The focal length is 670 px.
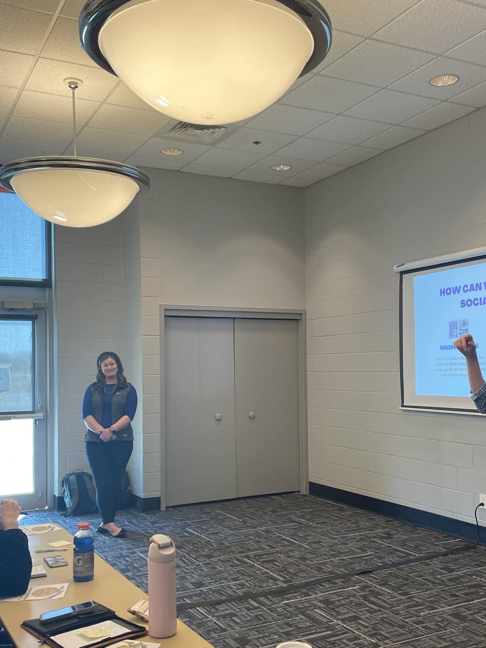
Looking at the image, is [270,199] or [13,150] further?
[270,199]

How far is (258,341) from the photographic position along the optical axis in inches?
273

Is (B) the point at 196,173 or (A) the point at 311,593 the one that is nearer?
(A) the point at 311,593

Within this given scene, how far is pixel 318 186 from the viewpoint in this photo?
6.97 m

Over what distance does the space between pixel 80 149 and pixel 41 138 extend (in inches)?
15.3

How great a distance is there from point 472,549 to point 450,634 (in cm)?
162

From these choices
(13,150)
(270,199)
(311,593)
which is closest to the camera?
(311,593)

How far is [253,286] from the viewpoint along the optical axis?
22.5 feet

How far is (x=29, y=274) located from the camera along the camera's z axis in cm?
667

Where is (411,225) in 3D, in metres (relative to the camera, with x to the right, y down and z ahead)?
(1.42, -0.83, 5.62)

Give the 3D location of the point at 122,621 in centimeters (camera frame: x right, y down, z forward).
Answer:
(-34, 84, 186)

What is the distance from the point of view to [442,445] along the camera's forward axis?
5.19 meters

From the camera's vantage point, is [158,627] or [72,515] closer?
[158,627]

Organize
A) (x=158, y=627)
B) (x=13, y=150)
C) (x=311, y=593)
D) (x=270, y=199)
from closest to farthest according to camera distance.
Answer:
(x=158, y=627), (x=311, y=593), (x=13, y=150), (x=270, y=199)

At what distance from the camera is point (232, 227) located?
679 centimetres

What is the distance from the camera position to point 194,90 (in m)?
2.01

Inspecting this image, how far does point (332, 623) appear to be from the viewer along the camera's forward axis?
3.33 meters

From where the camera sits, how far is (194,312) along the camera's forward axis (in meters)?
6.60

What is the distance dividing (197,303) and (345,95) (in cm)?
254

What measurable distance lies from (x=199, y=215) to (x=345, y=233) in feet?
4.72

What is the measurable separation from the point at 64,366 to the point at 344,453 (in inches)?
113

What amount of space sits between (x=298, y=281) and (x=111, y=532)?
3.20m

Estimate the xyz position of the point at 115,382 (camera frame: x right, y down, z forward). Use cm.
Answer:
(-109, 50, 573)
